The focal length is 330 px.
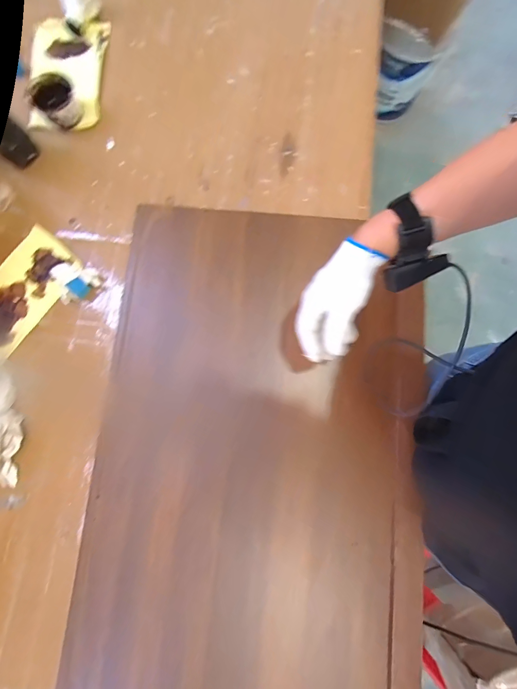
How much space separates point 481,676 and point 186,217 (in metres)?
1.058

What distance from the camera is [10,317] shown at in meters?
0.583

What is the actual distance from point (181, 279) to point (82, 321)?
0.187 metres

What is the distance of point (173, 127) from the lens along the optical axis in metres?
0.637

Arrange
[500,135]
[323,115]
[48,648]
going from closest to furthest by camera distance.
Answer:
[500,135], [48,648], [323,115]

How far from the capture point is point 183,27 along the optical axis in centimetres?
68.8

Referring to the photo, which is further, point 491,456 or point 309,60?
point 309,60

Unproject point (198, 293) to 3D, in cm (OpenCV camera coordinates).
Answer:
(-10.1, -8.6, 56.2)

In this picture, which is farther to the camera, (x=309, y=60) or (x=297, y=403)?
(x=309, y=60)

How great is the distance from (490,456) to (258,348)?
1.120 ft

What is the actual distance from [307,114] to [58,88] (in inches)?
18.37

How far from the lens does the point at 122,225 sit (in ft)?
2.036

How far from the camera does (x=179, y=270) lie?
562 mm

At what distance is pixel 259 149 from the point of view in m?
0.629

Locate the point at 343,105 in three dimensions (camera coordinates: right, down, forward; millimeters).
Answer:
(165, -465, 649)

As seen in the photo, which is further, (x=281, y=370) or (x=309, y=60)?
(x=309, y=60)

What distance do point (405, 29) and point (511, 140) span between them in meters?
1.413

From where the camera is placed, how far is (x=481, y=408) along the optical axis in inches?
14.12

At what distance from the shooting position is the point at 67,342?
572 mm

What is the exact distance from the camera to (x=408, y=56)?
137.4 cm

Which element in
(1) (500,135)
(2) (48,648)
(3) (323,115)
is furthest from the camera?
(3) (323,115)

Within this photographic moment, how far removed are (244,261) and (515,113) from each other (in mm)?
1989

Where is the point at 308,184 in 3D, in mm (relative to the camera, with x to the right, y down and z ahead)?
(92, -297, 619)
